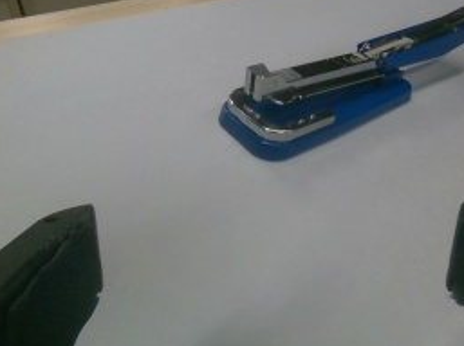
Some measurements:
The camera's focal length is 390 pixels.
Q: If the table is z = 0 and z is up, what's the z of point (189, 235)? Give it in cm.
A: Relative to the table, the height of point (189, 235) is 0.0 centimetres.
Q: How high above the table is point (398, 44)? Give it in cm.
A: Measured up from the table, point (398, 44) is at 3.1 centimetres.
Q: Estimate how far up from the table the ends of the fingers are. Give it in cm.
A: The fingertips are 5.4 centimetres off the table.
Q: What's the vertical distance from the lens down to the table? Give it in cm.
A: The lens's height over the table is 14.0 centimetres.
